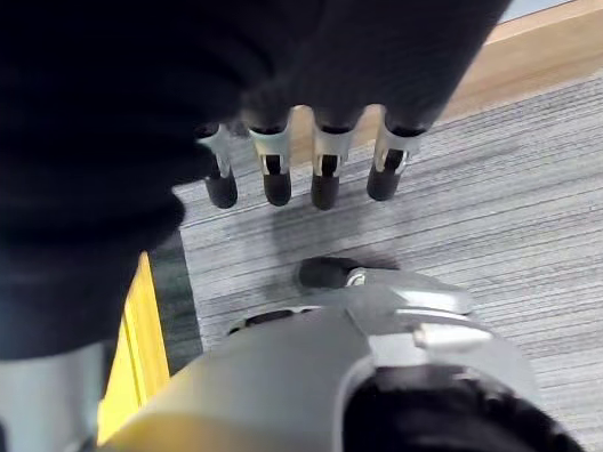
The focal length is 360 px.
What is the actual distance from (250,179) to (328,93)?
585 millimetres

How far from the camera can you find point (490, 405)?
71mm

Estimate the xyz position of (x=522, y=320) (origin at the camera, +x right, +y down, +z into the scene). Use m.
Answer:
(0.353, 0.152, 0.588)

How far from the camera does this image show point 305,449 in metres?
0.060

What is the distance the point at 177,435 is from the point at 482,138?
0.659m

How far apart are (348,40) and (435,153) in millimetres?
593

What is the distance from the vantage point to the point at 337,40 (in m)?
0.078

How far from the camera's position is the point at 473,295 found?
1.991 feet

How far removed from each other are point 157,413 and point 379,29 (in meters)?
0.100

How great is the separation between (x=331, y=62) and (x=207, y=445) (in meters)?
0.082

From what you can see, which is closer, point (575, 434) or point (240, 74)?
point (240, 74)

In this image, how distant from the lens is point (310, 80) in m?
0.091

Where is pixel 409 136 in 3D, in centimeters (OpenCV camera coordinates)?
(4.7, -3.9, 16.2)

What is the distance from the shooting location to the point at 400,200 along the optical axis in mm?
630

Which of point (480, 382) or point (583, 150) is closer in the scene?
point (480, 382)

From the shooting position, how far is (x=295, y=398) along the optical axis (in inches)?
2.67

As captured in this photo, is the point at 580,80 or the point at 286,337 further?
the point at 580,80

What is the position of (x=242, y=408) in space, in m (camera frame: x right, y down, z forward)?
(-0.011, 0.035, 0.067)

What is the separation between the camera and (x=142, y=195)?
6.7 cm

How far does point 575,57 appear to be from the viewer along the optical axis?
1.771 feet

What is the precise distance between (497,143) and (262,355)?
0.651m
